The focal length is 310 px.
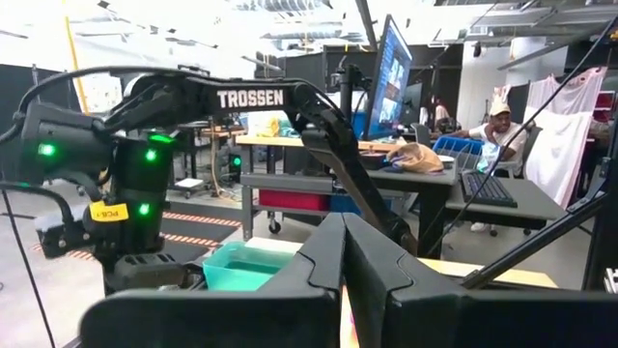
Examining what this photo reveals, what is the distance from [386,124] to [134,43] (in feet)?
19.062

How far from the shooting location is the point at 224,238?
3.002 metres

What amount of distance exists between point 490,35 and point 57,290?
19.969ft

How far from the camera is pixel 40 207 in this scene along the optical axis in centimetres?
370.3

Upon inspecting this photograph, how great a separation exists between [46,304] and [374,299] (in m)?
2.645

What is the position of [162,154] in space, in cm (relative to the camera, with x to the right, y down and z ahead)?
(-16.0, -2.5, 33.6)

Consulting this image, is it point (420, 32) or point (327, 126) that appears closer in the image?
point (327, 126)

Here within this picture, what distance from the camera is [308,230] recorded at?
3149mm

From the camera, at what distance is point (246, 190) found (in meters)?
2.535

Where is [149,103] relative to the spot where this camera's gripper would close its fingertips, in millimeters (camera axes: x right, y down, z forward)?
(-171, -92, 199)

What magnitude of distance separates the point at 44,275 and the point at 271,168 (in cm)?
185.2

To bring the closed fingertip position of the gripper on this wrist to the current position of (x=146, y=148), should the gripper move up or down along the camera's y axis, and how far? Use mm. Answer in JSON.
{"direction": "up", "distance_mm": 49}

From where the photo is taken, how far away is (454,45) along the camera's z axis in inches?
199.47

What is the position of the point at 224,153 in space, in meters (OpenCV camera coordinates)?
(-1.424, -0.391, 5.121)

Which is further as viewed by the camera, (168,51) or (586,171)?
(168,51)

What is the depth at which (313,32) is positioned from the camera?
16.834 ft

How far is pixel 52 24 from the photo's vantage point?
4855 millimetres

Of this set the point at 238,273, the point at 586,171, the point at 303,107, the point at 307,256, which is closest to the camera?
the point at 307,256

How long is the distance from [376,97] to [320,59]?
6.043ft

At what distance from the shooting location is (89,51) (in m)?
5.258

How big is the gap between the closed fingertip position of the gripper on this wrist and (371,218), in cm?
49.5

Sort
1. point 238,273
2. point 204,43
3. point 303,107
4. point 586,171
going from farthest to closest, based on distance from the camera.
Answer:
point 204,43
point 586,171
point 238,273
point 303,107

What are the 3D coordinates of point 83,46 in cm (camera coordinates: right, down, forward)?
(-382.2, -218.1, 518.8)

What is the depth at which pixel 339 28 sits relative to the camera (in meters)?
4.990

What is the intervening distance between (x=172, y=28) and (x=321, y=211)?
4752 mm

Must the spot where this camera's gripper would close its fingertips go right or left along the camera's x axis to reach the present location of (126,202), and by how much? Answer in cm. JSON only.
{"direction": "left", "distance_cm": 20.2}

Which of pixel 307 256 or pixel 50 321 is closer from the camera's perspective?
pixel 307 256
